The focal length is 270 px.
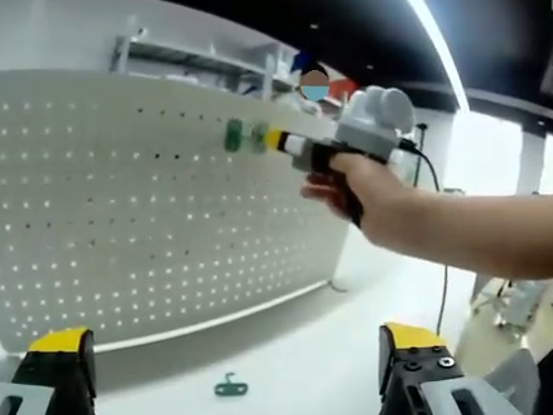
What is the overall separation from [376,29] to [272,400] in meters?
3.821

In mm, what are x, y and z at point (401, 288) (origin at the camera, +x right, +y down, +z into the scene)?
(366, 227, 681)

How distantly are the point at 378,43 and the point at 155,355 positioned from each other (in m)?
4.117

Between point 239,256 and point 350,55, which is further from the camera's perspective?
point 350,55

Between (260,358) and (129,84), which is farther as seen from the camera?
(260,358)

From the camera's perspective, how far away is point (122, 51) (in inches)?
61.76

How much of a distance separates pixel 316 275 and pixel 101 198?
0.494 m

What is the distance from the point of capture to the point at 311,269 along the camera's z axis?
58.4cm

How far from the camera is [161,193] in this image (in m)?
0.297

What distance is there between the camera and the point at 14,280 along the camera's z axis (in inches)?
7.23

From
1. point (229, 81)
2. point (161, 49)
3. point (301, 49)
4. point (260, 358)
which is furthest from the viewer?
point (301, 49)

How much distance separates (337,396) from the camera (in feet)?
1.018

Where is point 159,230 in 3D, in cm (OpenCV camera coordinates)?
(-14.6, 2.9, 30.8)

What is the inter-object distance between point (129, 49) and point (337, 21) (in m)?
2.499

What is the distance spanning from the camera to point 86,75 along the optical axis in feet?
0.638

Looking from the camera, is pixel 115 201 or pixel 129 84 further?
pixel 115 201

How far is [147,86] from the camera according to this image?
0.246 m

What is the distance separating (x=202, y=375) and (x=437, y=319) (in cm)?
55.8

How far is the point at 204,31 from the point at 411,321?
3.271 meters

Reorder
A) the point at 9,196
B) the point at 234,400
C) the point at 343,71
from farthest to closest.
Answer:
the point at 343,71
the point at 234,400
the point at 9,196

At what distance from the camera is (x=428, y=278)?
0.769m

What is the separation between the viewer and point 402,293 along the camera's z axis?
65.4cm

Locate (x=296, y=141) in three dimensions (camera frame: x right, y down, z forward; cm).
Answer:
(2.4, -7.4, 29.6)
